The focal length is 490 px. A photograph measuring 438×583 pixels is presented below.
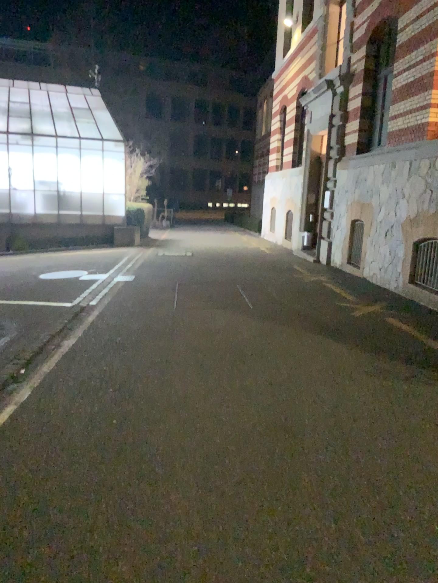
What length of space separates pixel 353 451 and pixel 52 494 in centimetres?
175

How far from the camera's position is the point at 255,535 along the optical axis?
7.27 feet

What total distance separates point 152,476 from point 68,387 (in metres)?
1.56

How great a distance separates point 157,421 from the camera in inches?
132

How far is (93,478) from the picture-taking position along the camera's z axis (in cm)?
265

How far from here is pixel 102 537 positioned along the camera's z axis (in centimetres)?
219

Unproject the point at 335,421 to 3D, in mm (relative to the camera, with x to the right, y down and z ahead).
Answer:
(818, 952, 3404)

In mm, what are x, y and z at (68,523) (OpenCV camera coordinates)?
(-697, 1114, 2273)

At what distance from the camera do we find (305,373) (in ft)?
14.2

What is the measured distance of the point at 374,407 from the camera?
3643 millimetres

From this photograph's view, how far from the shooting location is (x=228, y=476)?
8.83ft

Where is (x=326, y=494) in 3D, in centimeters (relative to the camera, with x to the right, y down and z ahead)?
(56, 109, 254)

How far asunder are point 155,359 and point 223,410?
4.16 ft

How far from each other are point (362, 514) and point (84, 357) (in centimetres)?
308

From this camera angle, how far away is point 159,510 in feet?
7.82

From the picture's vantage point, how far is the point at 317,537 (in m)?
2.21
